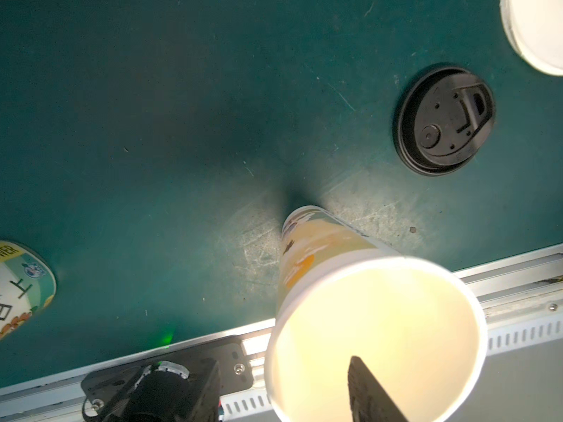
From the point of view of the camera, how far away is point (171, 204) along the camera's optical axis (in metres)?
0.24

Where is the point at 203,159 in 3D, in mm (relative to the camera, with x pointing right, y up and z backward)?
(-76, 47, -235)

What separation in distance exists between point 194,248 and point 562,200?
0.41 meters

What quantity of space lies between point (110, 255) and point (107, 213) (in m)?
0.04

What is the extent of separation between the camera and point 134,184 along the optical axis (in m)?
0.24

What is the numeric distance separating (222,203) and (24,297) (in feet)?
0.66

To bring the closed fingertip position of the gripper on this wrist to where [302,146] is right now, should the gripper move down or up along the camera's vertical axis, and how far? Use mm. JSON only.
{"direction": "up", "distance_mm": 113}

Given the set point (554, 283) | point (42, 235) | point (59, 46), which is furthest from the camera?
point (554, 283)

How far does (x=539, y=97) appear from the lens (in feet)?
0.76

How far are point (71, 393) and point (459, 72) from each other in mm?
553

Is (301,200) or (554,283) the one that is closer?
(301,200)

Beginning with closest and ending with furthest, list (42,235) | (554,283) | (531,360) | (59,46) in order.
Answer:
(59,46) < (42,235) < (554,283) < (531,360)

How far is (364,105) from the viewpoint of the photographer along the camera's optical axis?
22.7cm

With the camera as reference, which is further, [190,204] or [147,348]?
[147,348]

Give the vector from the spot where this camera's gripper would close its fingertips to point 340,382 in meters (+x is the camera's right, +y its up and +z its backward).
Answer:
(0.029, -0.027, -0.023)

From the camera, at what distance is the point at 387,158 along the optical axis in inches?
9.46

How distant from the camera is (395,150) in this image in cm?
23.9

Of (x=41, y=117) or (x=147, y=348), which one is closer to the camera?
(x=41, y=117)

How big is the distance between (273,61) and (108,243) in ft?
0.78

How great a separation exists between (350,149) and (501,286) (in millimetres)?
250

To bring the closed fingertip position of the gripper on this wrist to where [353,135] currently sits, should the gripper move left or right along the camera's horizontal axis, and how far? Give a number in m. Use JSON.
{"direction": "right", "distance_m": 0.069}

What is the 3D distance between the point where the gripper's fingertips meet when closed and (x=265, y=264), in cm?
17.3

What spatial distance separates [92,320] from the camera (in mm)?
274

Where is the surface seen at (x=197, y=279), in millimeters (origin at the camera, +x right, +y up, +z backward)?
(-95, -73, -266)

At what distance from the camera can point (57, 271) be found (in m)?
0.26

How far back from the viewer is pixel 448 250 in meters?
0.27

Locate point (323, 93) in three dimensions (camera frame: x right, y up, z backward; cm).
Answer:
(4.0, 10.2, -22.4)
